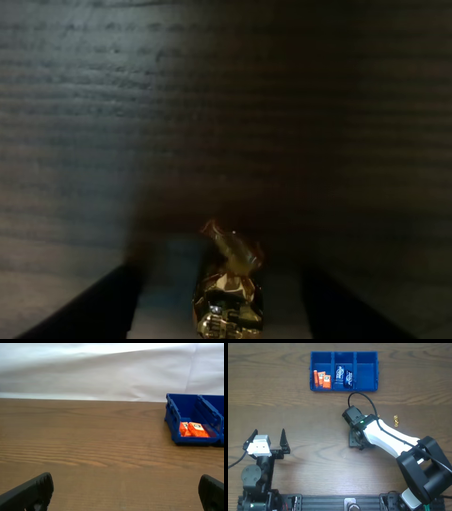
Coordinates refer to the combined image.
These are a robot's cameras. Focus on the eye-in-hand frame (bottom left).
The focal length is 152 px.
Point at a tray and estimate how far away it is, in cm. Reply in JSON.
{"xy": [196, 406], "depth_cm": 45.6}
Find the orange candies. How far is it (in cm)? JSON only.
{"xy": [191, 429], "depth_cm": 38.4}
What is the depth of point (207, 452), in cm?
36.2
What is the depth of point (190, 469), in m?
0.32
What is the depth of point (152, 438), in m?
0.41
